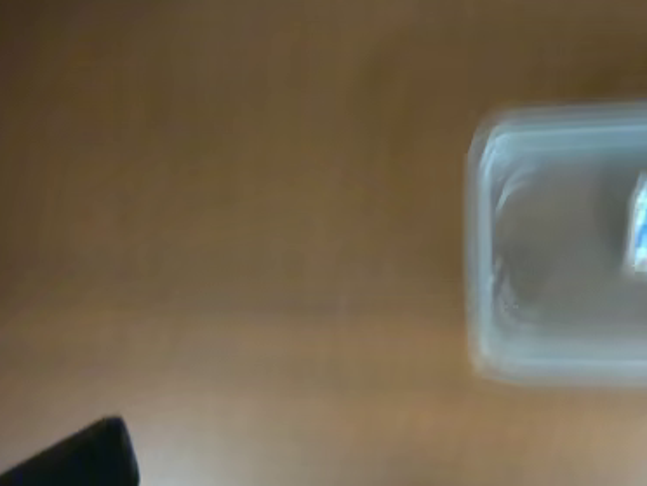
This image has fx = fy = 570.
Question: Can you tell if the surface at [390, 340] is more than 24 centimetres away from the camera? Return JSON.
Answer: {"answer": true}

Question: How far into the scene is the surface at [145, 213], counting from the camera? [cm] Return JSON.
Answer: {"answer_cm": 44.6}

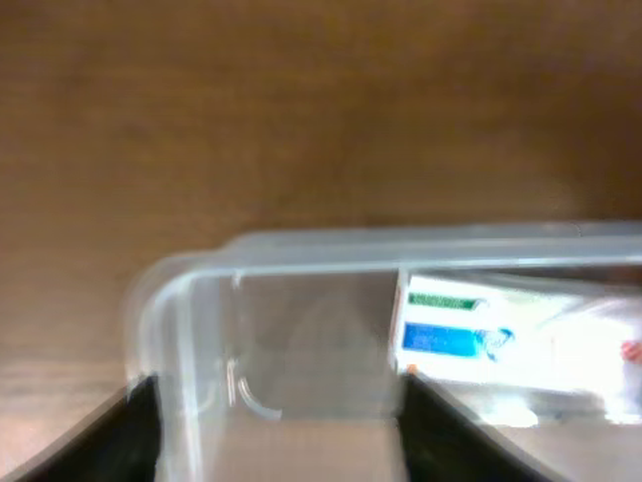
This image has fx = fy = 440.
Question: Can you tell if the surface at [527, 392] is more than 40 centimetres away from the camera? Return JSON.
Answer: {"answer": false}

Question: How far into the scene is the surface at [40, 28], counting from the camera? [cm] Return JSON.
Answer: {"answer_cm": 21.2}

